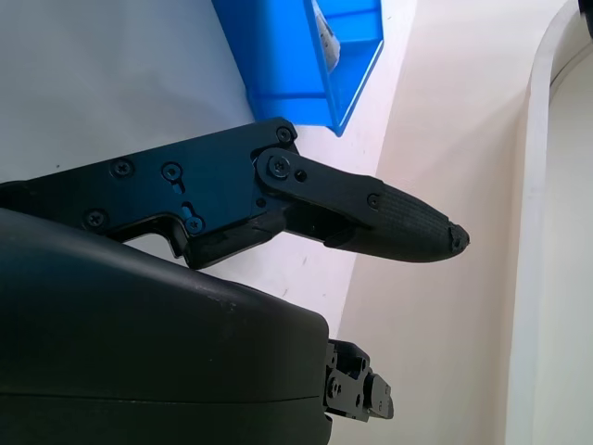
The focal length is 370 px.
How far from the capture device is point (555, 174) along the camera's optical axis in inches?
26.77

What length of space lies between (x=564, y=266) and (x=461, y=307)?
198 mm

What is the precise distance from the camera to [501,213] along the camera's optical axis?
640 mm

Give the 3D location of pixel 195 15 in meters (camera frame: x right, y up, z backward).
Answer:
(-0.072, 0.137, -0.237)

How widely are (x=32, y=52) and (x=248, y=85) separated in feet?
0.487

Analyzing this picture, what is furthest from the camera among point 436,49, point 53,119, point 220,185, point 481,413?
point 436,49

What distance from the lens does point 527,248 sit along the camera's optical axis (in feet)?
1.615

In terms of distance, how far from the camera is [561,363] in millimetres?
581

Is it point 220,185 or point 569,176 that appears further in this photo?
point 569,176

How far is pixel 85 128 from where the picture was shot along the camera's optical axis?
0.185 metres

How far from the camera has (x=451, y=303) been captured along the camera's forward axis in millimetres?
616

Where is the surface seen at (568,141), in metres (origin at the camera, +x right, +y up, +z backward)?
(0.506, 0.157, -0.691)

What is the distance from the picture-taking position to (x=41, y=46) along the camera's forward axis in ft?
0.545

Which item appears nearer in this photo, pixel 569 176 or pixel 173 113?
pixel 173 113

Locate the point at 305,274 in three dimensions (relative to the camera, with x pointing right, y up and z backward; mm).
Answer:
(1, -55, -390)

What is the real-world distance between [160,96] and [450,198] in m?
0.589

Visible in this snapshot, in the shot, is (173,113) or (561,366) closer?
(173,113)

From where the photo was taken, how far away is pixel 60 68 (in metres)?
0.174

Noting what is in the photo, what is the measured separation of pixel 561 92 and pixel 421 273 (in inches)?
18.77

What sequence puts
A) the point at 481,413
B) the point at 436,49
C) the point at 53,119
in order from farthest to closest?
the point at 436,49 → the point at 481,413 → the point at 53,119

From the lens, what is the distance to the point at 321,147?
41.4cm

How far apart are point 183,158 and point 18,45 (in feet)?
0.478

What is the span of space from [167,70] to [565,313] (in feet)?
2.253
